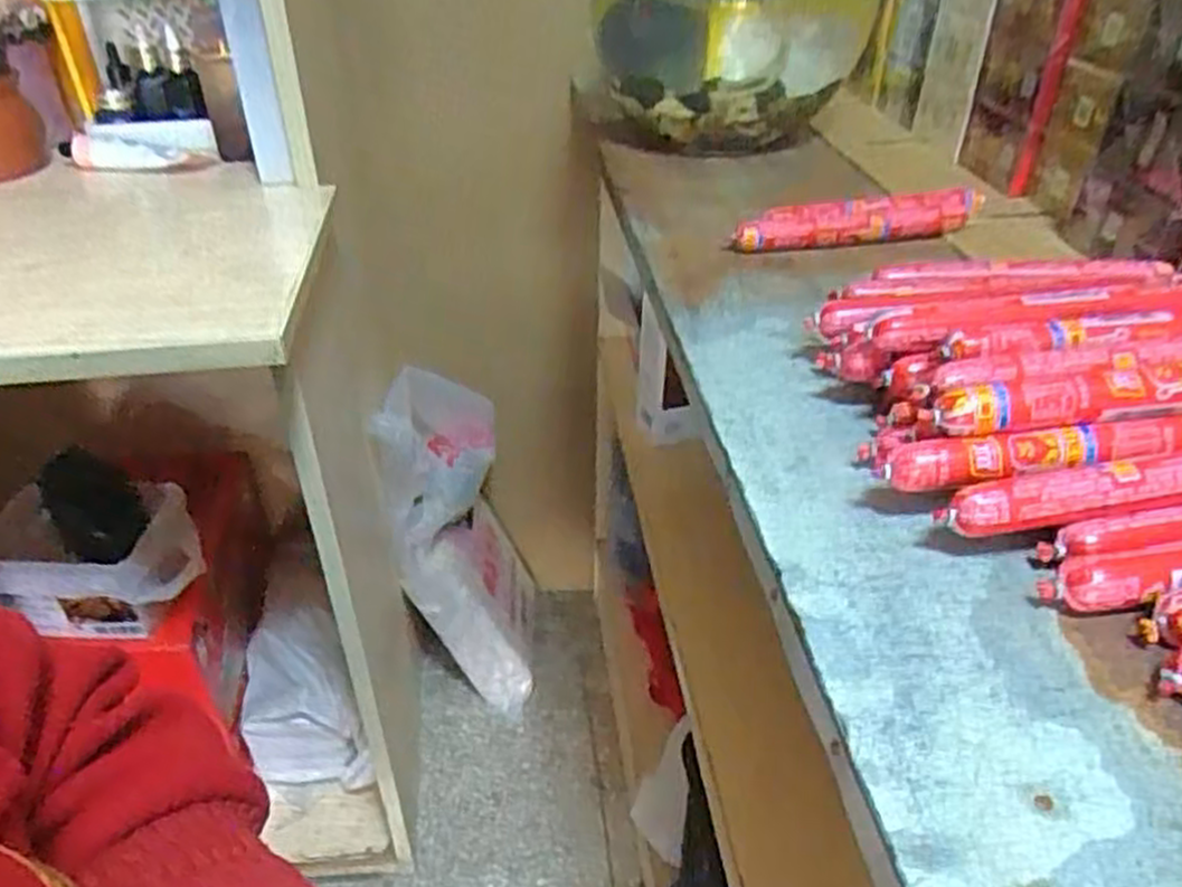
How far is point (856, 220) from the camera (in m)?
0.57
